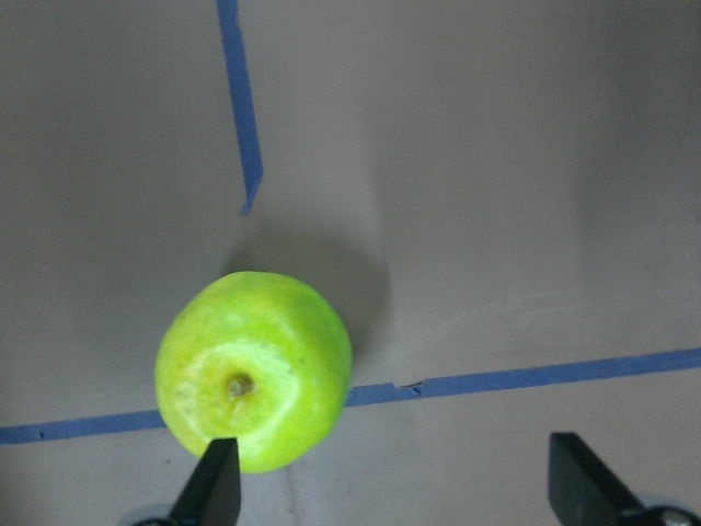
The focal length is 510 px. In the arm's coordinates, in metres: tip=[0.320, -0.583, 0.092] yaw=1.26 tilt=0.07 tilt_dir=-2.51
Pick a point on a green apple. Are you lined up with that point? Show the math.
Green apple: pixel (254, 358)
Spot straight below the gripper: (387, 364)
Gap right in the picture ≈ -0.052 m
Gap up in the picture ≈ 0.018 m
Picture right, in the arm's axes = (cos(yaw), sin(yaw)) = (cos(1.26), sin(1.26)) = (0.306, 0.952)
Picture up, in the arm's axes = (-sin(yaw), cos(yaw)) = (-0.952, 0.306)
Move = gap right · picture right + gap up · picture up = -0.052 · (0.306, 0.952) + 0.018 · (-0.952, 0.306) = (-0.033, -0.044) m
Target = tip + move = (0.320, -0.583) + (-0.033, -0.044) = (0.287, -0.627) m
Length of the move = √((-0.033)² + (-0.044)²) = 0.055 m
Lined up (within 0.02 m)? 0.055 ≥ 0.02, so no
